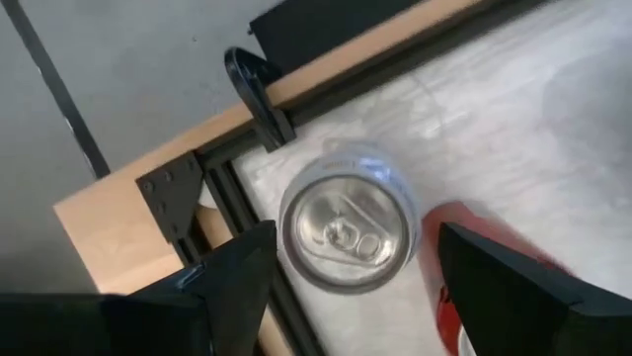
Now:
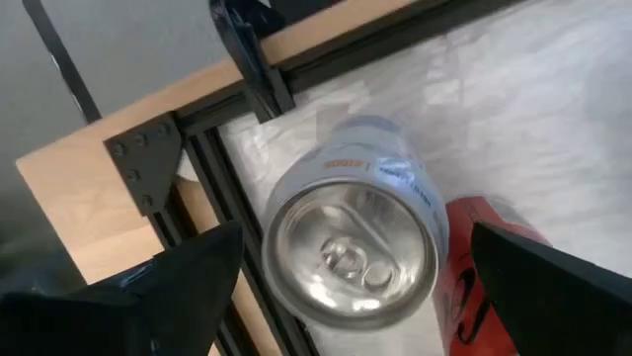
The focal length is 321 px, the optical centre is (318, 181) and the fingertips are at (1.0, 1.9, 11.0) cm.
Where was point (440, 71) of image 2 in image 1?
[417, 99]
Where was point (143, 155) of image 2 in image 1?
[170, 189]
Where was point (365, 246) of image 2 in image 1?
[357, 223]
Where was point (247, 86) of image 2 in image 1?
[256, 123]
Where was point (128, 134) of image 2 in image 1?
[157, 172]
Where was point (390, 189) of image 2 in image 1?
[372, 179]
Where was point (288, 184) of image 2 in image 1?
[296, 185]
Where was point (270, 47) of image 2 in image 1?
[272, 92]
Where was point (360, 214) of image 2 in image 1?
[351, 199]
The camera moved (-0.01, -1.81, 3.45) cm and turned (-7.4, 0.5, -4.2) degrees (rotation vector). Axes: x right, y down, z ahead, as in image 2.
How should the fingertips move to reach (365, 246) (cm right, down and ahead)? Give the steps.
Match in image 1: (357, 223)
Lens distortion: small
With the camera's turn undone = (357, 223) rotated by (7.4, -0.5, 4.2) degrees = (352, 184)
Shift in y = 184 − 246 = -62 px
Pixels from centre = 184 − 181 = 3 px
Depth = (focal length × move down − pixels from centre × move ahead) / shift = (321 × (-1.81) − 3 × 3.45) / (-62) = (-581.01 − 10.35) / (-62) = -591.36 / (-62) = 9.5 cm
Right of the camera = (x − centre x) × depth / focal length = (365 − 318) × 9.5 / 321 = 1.4 cm
Down from the camera = (y − centre y) × depth / focal length = (246 − 181) × 9.5 / 321 = 1.9 cm
Offset = (right, down, depth) − fingertips = (1.4, 1.9, 9.5) − (1.0, 1.9, 11.0) = (0.4, 0.0, -1.5) cm
Is that point where the fingertips would close? yes
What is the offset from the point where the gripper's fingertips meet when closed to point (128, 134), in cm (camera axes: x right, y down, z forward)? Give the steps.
Match in image 1: (157, 172)
Lens distortion: small
With the camera's turn undone = (157, 172) rotated by (7.4, -0.5, 4.2) degrees = (154, 118)
Shift in x = 154 − 128 = 26 px
Pixels from centre = 154 − 318 = -164 px
Depth = (focal length × move right − pixels from centre × move ahead) / shift = (321 × (-0.01) − (-164) × 3.45) / 26 = (-3.21 − (-565.8)) / 26 = 562.59 / 26 = 21.6 cm
Right of the camera ≈ -12.9 cm
Down from the camera ≈ -3.2 cm
Offset = (right, down, depth) − fingertips = (-12.9, -3.2, 21.6) − (1.0, 1.9, 11.0) = (-13.9, -5.1, 10.6) cm
Is that point where the fingertips would close? no
